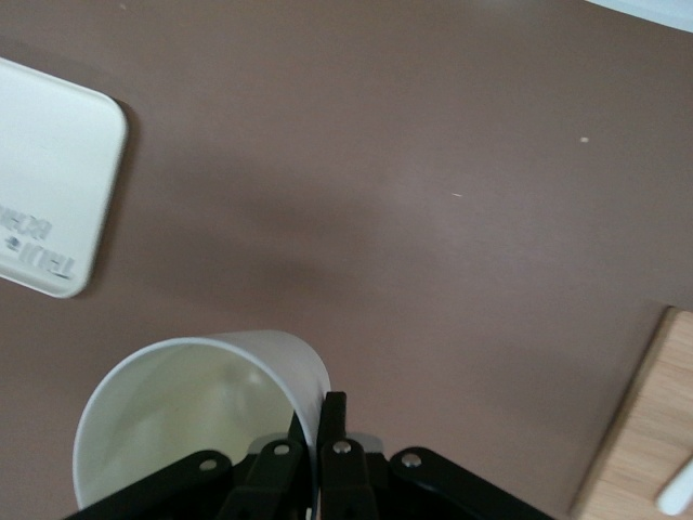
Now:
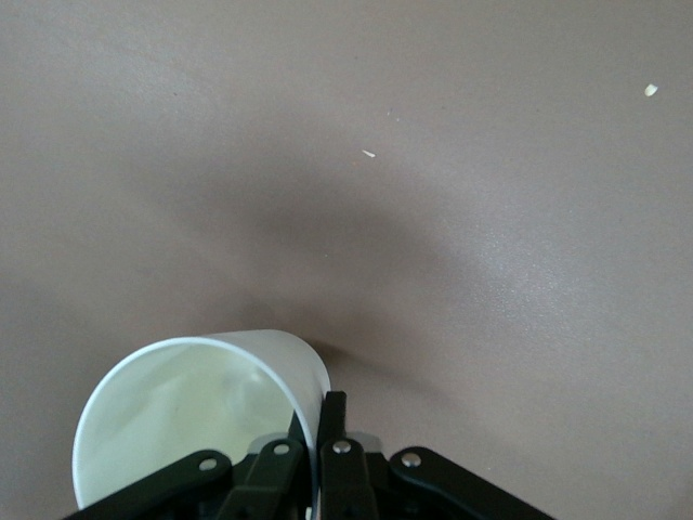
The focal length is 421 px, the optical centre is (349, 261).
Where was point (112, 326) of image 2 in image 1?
[342, 309]
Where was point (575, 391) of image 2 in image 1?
[581, 287]
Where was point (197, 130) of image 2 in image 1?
[370, 201]
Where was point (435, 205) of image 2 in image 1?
[497, 213]
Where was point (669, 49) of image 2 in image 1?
[591, 121]
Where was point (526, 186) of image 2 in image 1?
[539, 196]
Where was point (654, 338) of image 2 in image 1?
[612, 254]
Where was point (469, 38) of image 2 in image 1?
[498, 132]
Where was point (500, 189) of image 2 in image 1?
[527, 200]
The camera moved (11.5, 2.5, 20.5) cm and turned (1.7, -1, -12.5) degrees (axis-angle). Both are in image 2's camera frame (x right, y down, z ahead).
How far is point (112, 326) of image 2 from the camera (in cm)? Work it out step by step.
Match in image 1: (342, 309)
Lens distortion: small
Without the rotation = (342, 309) rotated by (-1.7, 1, 12.5) degrees = (338, 320)
Disparity in x = 338 − 112 = 226 px
Pixels from centre = 338 − 349 = -11 px
Depth = (focal length × move right − pixels from centre × move ahead) ÷ disparity = (421 × 11.5 − (-11) × 20.5) ÷ 226 = (4841.5 − (-225.5)) ÷ 226 = 5067 ÷ 226 = 22.4 cm
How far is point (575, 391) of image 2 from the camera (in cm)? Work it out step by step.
Match in image 1: (581, 287)
Lens distortion: small
Without the rotation = (581, 287) rotated by (-1.7, 1, 12.5) degrees = (579, 351)
Disparity in y = 351 − 391 = -40 px
Pixels from centre = 351 − 261 = 90 px
Depth = (focal length × move down − pixels from centre × move ahead) ÷ disparity = (421 × 2.5 − 90 × 20.5) ÷ (-40) = (1052.5 − 1845) ÷ (-40) = -792.5 ÷ (-40) = 19.8 cm
